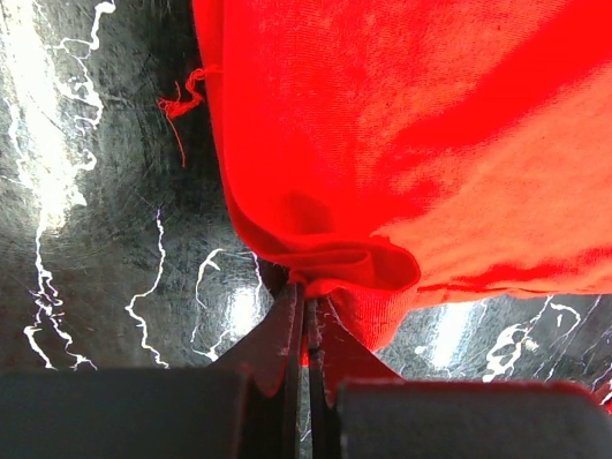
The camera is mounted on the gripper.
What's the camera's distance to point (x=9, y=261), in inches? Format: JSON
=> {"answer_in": 5.4}
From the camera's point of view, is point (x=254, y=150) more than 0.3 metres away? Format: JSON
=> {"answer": false}
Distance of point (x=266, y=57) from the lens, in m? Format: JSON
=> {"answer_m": 0.124}
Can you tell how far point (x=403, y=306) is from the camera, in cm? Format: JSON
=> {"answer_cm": 16.6}
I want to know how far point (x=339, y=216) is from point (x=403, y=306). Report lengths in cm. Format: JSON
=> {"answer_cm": 4.3}
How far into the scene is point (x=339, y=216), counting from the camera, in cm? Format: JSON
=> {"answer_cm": 15.5}
